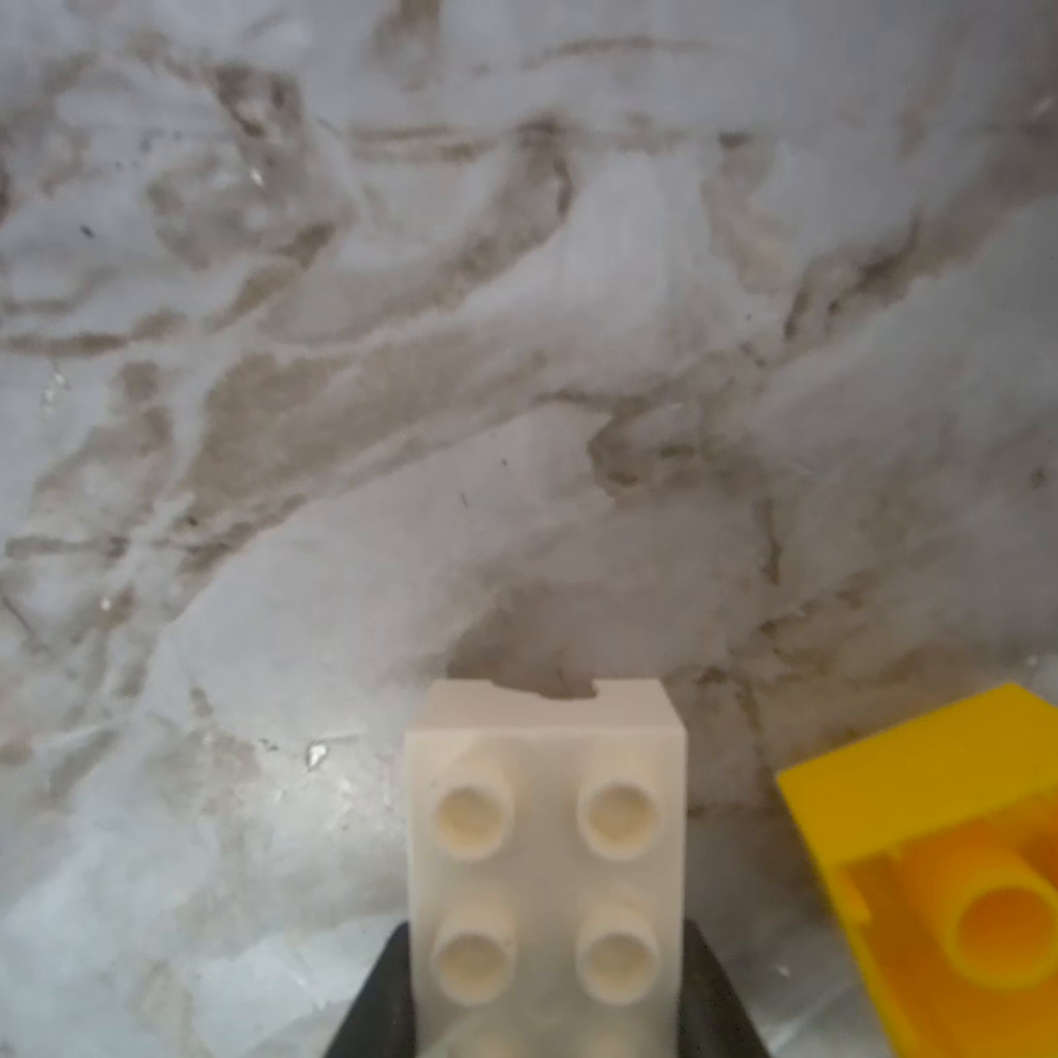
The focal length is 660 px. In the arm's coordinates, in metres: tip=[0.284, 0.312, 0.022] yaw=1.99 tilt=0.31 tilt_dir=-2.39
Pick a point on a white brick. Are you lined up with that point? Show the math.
White brick: pixel (544, 915)
Going straight down, the gripper lands at: (553, 959)
Offset right in the picture ~ 0.001 m
Offset up in the picture ~ 0.018 m
Picture right, in the arm's axes = (cos(yaw), sin(yaw)) = (cos(1.99), sin(1.99)) = (-0.407, 0.913)
Picture up, in the arm's axes = (-sin(yaw), cos(yaw)) = (-0.913, -0.407)
Move = offset right * picture right + offset up * picture up = 0.001 * (-0.407, 0.913) + 0.018 * (-0.913, -0.407) = (-0.017, -0.006) m
New position = tip + move = (0.284, 0.312) + (-0.017, -0.006) = (0.267, 0.306) m
Length of the move = sqrt((-0.017)**2 + (-0.006)**2) = 0.018 m
Lined up (within 0.02 m)? 0.018 < 0.02, so yes
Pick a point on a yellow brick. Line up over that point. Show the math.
Yellow brick: pixel (996, 894)
Going straight down, the gripper lands at: (553, 959)
Offset right in the picture ~ 0.050 m
Offset up in the picture ~ 0.022 m
Picture right, in the arm's axes = (cos(yaw), sin(yaw)) = (cos(1.99), sin(1.99)) = (-0.407, 0.913)
Picture up, in the arm's axes = (-sin(yaw), cos(yaw)) = (-0.913, -0.407)
Move = offset right * picture right + offset up * picture up = 0.050 * (-0.407, 0.913) + 0.022 * (-0.913, -0.407) = (-0.040, 0.037) m
New position = tip + move = (0.284, 0.312) + (-0.040, 0.037) = (0.244, 0.349) m
Length of the move = sqrt((-0.040)**2 + 0.037**2) = 0.054 m
Lined up before moving (within 0.02 m)? 0.054 >= 0.02, so no
